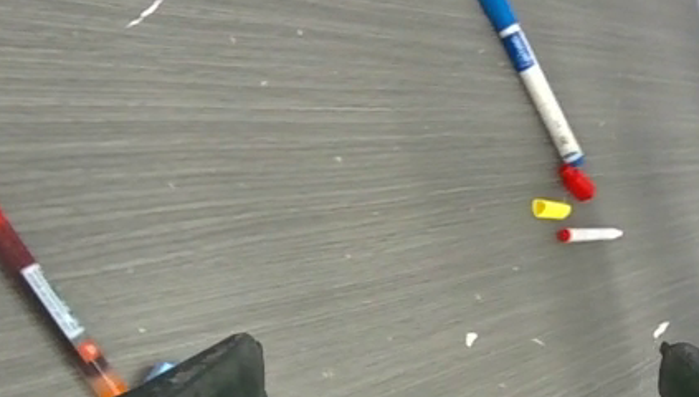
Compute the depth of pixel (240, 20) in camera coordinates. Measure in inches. 14.7 inches
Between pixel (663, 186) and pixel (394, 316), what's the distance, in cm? 36.2 centimetres
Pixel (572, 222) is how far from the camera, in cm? 51.2 centimetres
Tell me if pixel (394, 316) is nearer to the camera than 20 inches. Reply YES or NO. YES
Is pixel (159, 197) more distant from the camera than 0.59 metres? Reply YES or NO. NO
